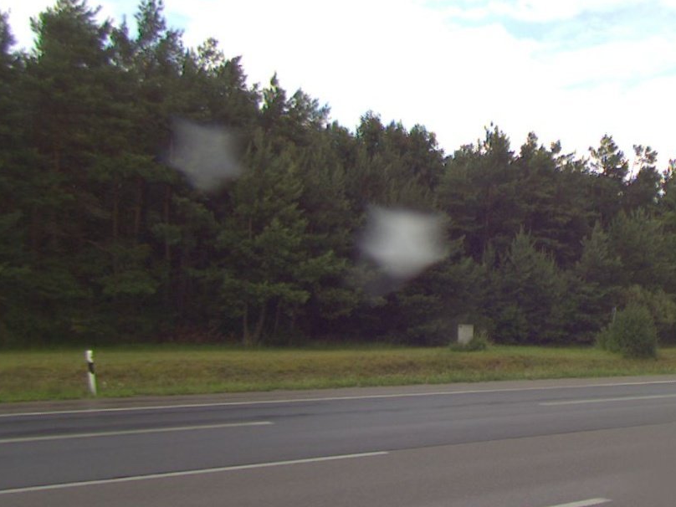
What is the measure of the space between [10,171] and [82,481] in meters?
27.0

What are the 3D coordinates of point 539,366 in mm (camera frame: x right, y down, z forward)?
(7736, 4165, 31118)

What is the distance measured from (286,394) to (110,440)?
792cm

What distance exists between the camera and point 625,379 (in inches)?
942

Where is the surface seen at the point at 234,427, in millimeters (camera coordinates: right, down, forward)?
(-1508, 2529, 12797)

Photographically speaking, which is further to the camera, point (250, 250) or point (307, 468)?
point (250, 250)

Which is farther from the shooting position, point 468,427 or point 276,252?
point 276,252

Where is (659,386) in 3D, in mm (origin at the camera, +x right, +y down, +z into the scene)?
(8477, 3328, 20754)

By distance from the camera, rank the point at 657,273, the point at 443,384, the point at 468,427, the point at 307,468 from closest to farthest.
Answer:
1. the point at 307,468
2. the point at 468,427
3. the point at 443,384
4. the point at 657,273

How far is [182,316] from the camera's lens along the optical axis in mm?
38859

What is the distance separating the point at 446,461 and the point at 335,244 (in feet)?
101

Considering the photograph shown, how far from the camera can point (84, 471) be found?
29.9 feet

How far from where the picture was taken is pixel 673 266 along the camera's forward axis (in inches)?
1867

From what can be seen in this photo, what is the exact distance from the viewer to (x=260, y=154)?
3505 cm

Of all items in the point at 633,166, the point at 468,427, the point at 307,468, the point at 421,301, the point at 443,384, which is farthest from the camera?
the point at 633,166

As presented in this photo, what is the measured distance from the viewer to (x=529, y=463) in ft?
29.3

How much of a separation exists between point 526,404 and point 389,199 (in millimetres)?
28155

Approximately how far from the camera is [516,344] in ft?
116

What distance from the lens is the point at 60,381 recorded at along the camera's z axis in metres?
23.5

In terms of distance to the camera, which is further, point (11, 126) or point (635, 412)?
point (11, 126)

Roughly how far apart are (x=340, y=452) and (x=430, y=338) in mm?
28106

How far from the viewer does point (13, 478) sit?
352 inches

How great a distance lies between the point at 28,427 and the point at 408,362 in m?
17.6
